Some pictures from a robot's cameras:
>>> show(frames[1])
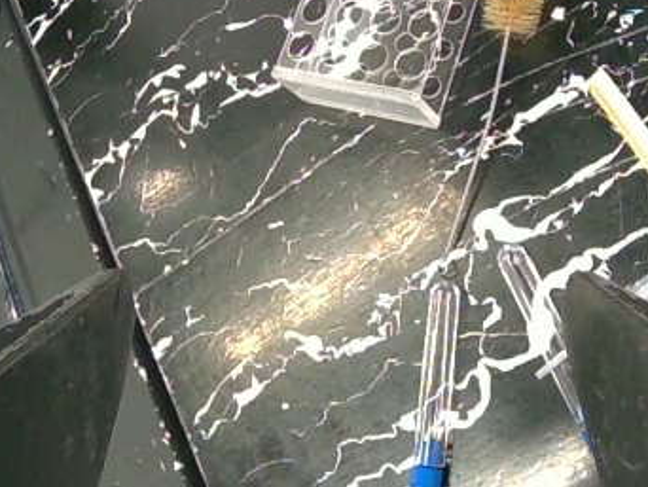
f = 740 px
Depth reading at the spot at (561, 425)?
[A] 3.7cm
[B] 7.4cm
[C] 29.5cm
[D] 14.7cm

C

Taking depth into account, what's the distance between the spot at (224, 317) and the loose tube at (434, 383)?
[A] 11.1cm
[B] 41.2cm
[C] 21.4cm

A

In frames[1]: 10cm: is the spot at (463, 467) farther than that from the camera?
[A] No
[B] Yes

B

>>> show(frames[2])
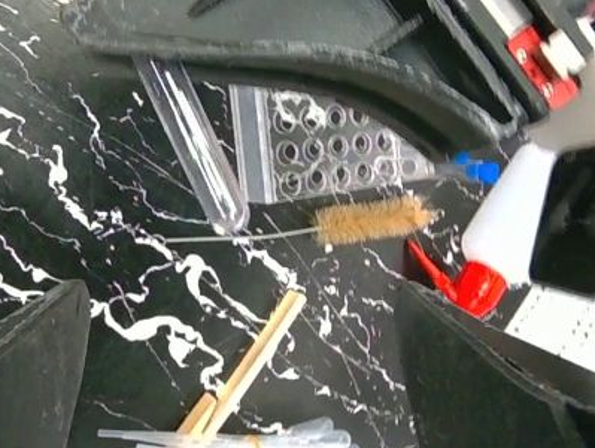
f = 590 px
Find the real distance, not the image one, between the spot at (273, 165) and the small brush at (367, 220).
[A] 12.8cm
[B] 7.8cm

B

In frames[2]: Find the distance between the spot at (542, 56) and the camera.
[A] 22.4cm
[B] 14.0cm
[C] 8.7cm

B

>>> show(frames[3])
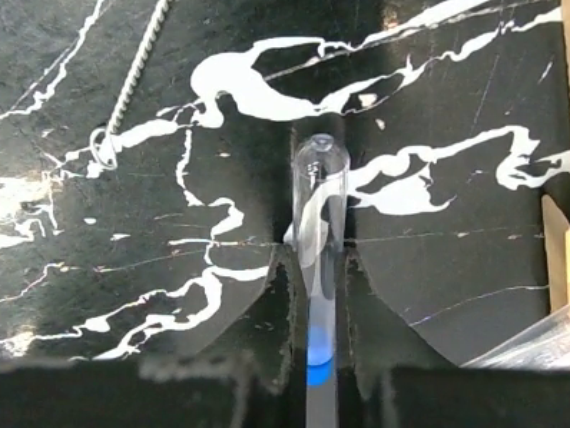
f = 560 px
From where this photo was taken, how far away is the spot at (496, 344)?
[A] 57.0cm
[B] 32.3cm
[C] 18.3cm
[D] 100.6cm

C

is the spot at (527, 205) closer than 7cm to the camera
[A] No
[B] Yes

A

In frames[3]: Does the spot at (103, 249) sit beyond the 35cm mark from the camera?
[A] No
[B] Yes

A

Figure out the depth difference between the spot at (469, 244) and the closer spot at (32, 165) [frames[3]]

2.0cm.

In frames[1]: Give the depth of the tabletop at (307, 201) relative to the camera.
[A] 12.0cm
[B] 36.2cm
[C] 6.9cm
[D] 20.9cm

B

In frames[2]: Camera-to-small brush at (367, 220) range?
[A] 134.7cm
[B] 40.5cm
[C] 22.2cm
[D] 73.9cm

B

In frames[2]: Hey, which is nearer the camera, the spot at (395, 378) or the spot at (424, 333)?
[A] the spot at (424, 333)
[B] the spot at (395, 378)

A

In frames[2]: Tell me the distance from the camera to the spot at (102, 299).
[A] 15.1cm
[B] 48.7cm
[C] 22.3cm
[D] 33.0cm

D

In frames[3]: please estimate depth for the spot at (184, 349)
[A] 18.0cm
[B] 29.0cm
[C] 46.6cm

A

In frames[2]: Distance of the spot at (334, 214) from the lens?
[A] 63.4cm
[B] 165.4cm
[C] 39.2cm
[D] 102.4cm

C

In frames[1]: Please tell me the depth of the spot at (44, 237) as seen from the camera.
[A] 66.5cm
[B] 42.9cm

B

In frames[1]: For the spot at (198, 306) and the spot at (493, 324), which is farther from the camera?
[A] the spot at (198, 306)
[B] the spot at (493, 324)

A

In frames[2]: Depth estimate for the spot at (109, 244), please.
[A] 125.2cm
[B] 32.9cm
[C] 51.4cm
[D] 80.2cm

B

